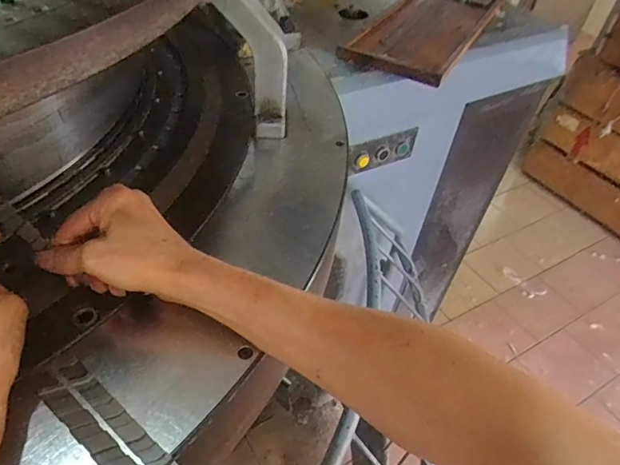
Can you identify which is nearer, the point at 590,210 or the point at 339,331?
the point at 339,331

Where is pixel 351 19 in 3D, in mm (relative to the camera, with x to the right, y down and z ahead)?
(78, -411, 913)

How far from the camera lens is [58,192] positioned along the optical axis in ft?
1.421

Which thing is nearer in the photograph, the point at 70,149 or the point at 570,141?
the point at 70,149

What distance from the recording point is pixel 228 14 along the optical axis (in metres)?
0.486

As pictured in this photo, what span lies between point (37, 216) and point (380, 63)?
0.536 meters

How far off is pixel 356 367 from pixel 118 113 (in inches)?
15.63

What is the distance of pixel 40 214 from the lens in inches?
16.23

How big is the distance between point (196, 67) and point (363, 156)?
323 millimetres

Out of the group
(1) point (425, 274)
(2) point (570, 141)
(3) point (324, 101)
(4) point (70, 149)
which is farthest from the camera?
(2) point (570, 141)

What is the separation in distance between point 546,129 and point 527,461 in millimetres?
2643

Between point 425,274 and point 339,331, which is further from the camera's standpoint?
point 425,274

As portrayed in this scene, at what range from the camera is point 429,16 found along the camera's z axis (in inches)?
35.32

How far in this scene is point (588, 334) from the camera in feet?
6.522

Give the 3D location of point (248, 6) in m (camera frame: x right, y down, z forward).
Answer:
(-0.065, -0.232, 0.482)

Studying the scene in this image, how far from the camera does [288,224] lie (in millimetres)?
634

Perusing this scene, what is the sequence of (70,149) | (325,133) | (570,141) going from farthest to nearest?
(570,141) > (325,133) > (70,149)

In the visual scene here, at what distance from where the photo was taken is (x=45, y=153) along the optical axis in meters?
0.413

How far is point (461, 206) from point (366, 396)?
3.281 ft

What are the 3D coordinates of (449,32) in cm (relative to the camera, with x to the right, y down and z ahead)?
(24.3, -35.0, 83.5)

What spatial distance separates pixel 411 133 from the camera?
870mm

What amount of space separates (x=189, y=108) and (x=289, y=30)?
10.84 inches

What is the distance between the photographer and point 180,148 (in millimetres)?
519
